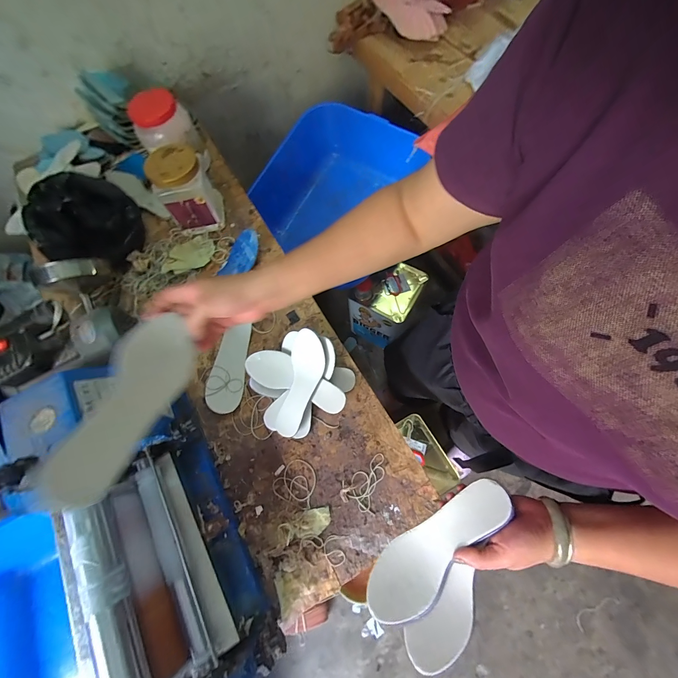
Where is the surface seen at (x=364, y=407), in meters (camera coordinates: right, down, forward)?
(0.052, 0.144, 0.625)

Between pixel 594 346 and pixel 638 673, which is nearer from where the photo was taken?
pixel 594 346

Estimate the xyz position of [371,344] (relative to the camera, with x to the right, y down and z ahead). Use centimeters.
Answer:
(15.0, 2.7, 139.3)

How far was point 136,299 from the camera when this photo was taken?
2.475 feet

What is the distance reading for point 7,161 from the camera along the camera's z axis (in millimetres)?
974

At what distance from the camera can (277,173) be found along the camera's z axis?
107.8cm

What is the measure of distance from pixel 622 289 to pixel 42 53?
142.0cm

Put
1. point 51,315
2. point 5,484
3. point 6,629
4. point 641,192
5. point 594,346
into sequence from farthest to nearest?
point 6,629
point 51,315
point 5,484
point 594,346
point 641,192

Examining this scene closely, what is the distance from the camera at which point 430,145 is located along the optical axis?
83.1 cm

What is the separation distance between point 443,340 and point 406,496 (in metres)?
0.306

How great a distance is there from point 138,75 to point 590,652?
2.384 meters

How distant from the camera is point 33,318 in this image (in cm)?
53.0

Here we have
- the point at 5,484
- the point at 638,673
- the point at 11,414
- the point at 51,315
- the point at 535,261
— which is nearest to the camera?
the point at 535,261

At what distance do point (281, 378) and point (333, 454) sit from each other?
188mm

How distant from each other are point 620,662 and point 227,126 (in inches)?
93.66

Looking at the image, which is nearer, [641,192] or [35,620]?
[641,192]

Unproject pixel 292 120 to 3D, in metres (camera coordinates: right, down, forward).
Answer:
(-0.219, -1.030, 1.412)

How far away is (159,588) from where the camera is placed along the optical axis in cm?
43.2

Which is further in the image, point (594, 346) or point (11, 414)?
point (11, 414)

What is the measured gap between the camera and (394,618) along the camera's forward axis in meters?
0.351

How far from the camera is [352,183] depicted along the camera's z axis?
48.97 inches

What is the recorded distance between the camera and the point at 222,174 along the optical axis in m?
0.895

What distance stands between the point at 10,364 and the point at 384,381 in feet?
3.823
